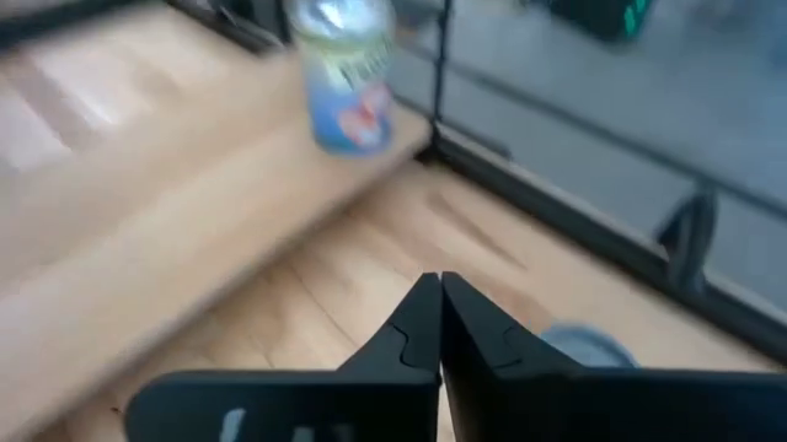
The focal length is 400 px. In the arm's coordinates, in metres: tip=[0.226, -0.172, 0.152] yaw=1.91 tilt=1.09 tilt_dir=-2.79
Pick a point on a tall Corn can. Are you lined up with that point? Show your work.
Tall Corn can: pixel (342, 28)
Spot straight below the gripper: (423, 424)
Offset right in the image ≈ -0.048 m
Offset up in the image ≈ 0.201 m
Image right, in the arm's axes = (cos(yaw), sin(yaw)) = (cos(1.91), sin(1.91)) = (-0.333, 0.943)
Image up, in the arm's axes = (-sin(yaw), cos(yaw)) = (-0.943, -0.333)
Move = offset right × image right + offset up × image up = -0.048 × (-0.333, 0.943) + 0.201 × (-0.943, -0.333) = (-0.174, -0.112) m
Target = tip + move = (0.226, -0.172) + (-0.174, -0.112) = (0.052, -0.284) m
Length of the move = √((-0.174)² + (-0.112)²) = 0.207 m
Lined up (within 0.02 m)? 0.207 ≥ 0.02, so no
